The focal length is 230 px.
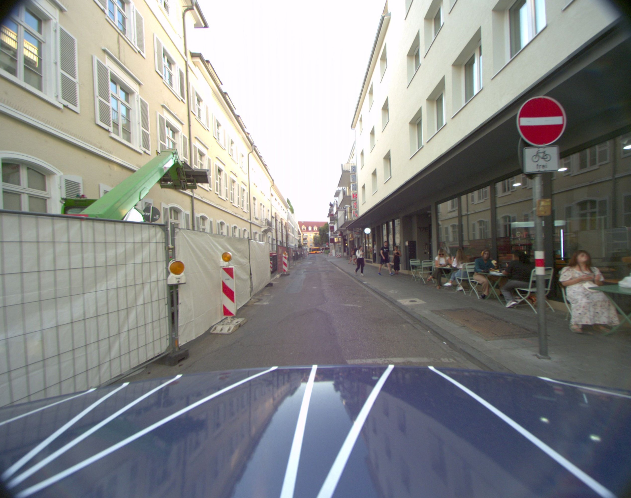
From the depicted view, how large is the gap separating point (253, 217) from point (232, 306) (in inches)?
869

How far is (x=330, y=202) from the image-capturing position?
46.4m

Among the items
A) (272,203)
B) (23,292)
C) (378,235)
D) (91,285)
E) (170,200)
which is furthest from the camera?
(272,203)

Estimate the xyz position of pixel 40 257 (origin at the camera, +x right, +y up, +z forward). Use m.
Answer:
(-2.48, -0.08, 2.03)

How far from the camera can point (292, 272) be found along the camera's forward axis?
57.4ft

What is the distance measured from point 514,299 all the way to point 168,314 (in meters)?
6.83

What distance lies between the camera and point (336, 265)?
2298 centimetres

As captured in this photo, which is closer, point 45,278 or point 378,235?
point 45,278

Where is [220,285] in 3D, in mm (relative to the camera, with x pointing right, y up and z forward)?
(-1927, -741, 4542)

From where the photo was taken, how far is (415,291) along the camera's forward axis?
25.6 feet

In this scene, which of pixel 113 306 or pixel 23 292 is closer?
pixel 23 292

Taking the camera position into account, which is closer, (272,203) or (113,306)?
(113,306)

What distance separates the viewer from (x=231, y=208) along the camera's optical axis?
1875 centimetres

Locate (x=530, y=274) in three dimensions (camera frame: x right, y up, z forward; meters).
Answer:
(4.34, -0.52, 4.55)

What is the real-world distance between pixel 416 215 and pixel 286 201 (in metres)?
43.7

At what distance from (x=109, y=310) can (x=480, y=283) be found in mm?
7182

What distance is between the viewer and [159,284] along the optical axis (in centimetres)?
311

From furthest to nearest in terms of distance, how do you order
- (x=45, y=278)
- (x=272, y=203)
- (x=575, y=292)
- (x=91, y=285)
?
1. (x=272, y=203)
2. (x=575, y=292)
3. (x=91, y=285)
4. (x=45, y=278)

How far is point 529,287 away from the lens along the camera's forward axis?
4472 millimetres

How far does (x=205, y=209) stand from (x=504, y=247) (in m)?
19.2

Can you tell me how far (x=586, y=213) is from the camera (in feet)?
29.3

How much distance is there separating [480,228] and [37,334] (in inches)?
444

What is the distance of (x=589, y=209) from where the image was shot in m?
8.91
